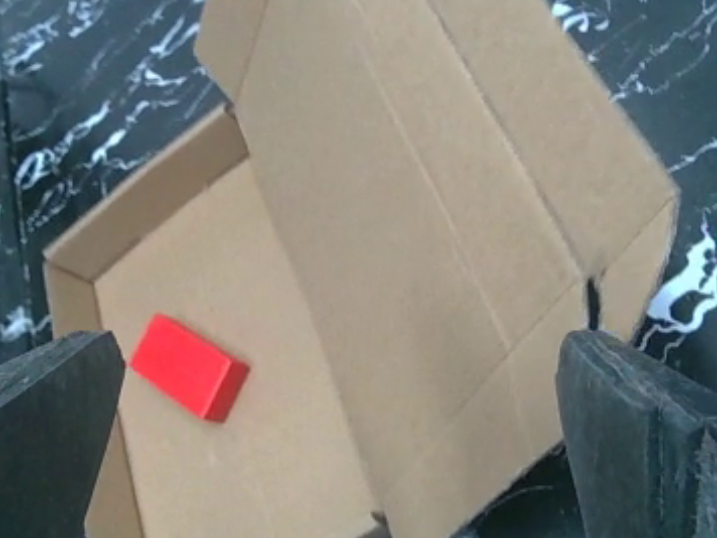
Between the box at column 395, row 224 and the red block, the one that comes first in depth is the box.
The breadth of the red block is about 3 centimetres.
